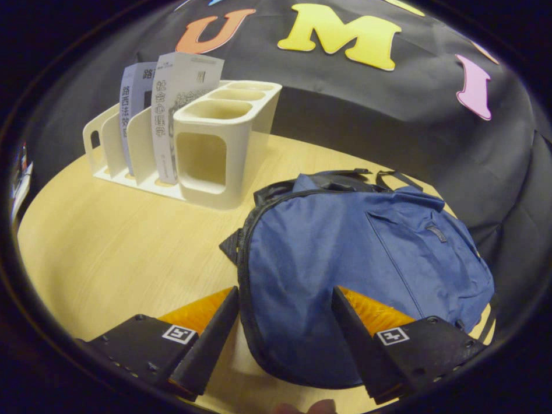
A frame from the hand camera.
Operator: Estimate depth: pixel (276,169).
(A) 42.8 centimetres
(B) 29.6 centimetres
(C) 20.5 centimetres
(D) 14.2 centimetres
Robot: (A)
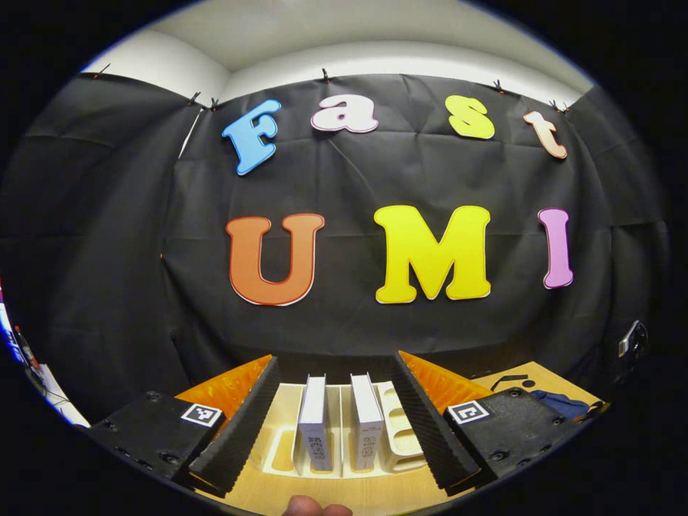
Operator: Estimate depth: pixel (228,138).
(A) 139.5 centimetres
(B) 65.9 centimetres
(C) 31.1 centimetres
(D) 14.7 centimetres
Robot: (B)
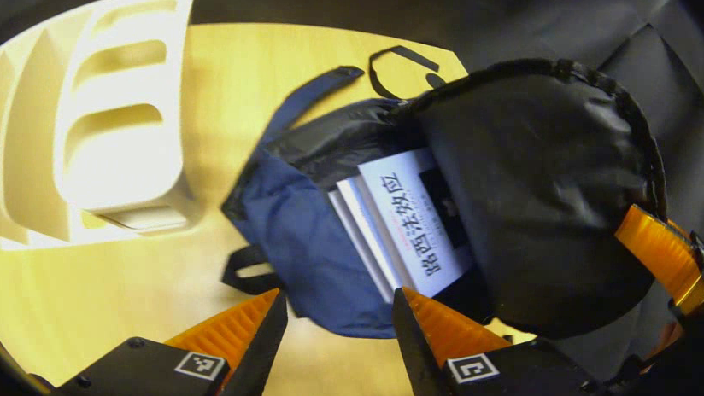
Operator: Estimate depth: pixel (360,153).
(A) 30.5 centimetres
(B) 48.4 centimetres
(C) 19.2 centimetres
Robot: (A)
